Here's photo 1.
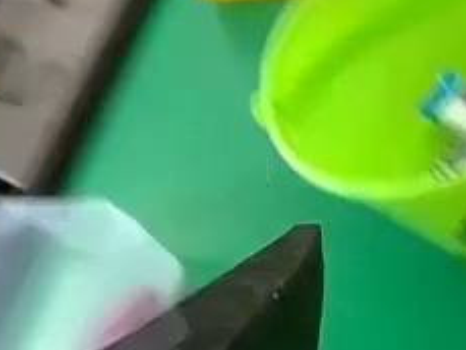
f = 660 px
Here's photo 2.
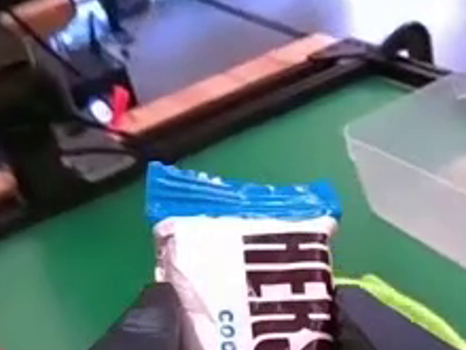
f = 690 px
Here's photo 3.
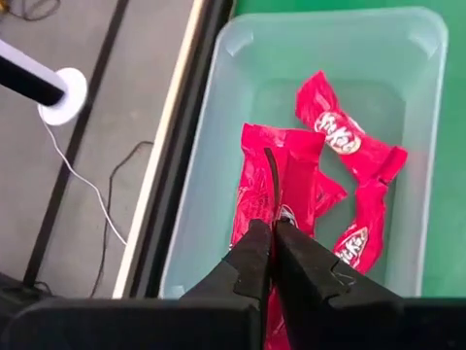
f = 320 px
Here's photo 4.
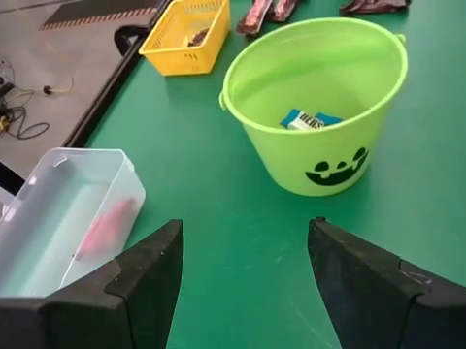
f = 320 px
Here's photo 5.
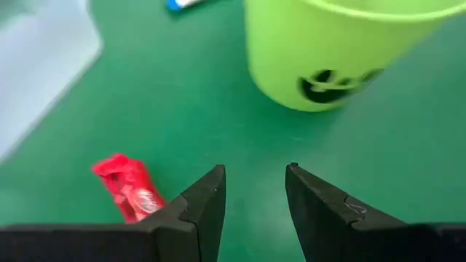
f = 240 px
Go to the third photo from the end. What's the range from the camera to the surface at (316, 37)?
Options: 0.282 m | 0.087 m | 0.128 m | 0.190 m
0.190 m
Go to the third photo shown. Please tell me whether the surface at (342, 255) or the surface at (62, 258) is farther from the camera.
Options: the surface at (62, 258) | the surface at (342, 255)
the surface at (62, 258)
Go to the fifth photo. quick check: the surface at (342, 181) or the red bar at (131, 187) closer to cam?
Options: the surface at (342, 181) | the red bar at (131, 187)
the red bar at (131, 187)
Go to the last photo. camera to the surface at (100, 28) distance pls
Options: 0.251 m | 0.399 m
0.251 m
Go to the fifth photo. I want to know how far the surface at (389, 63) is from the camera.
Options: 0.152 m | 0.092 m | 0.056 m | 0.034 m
0.152 m
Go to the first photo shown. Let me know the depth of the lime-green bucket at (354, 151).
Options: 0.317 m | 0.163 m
0.317 m
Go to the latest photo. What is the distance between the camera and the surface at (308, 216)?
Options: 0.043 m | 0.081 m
0.081 m
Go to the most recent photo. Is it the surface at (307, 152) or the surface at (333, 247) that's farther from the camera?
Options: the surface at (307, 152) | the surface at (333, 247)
the surface at (307, 152)
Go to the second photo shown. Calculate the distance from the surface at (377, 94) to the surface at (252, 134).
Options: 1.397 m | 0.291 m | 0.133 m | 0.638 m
0.133 m
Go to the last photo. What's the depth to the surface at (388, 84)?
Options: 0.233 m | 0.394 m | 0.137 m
0.233 m
